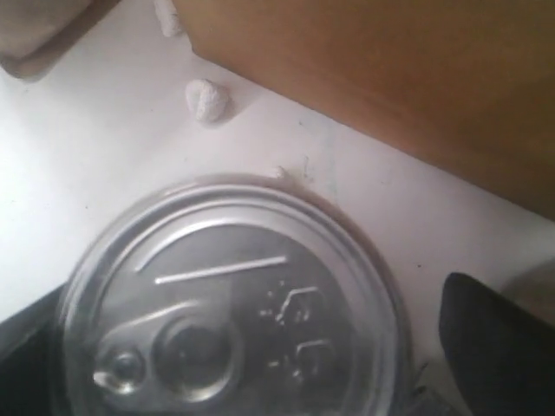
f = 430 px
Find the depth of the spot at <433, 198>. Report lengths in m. Estimated at 0.213 m.
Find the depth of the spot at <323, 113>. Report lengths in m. Estimated at 0.217 m.
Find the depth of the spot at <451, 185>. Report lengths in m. Estimated at 0.213 m.
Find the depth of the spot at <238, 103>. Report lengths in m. Estimated at 0.220 m.
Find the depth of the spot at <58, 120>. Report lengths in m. Estimated at 0.219 m.
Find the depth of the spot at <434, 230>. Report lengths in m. Estimated at 0.211 m.
